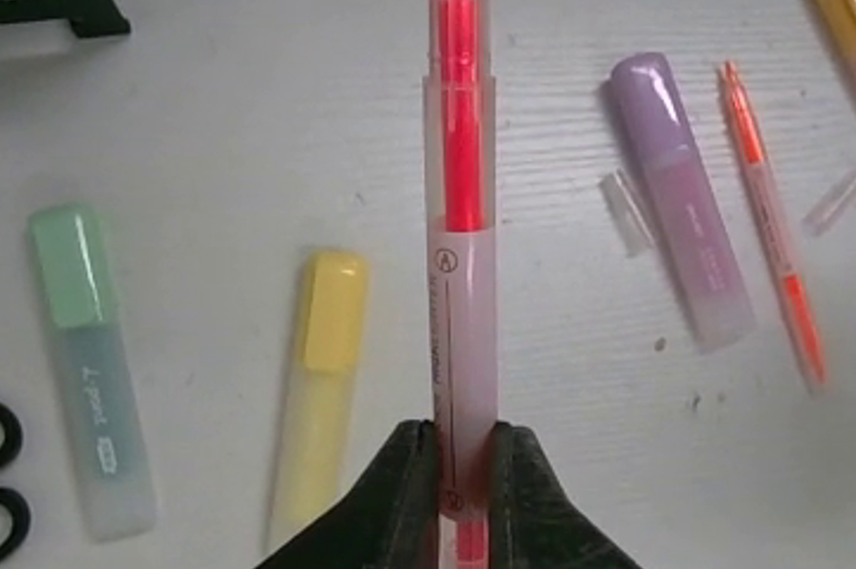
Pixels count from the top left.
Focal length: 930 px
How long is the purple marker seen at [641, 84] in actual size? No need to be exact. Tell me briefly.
around 12 cm

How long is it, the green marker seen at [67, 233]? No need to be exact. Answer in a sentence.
I'd guess 12 cm.

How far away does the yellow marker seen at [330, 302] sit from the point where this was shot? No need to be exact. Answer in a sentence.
It's about 34 cm away.

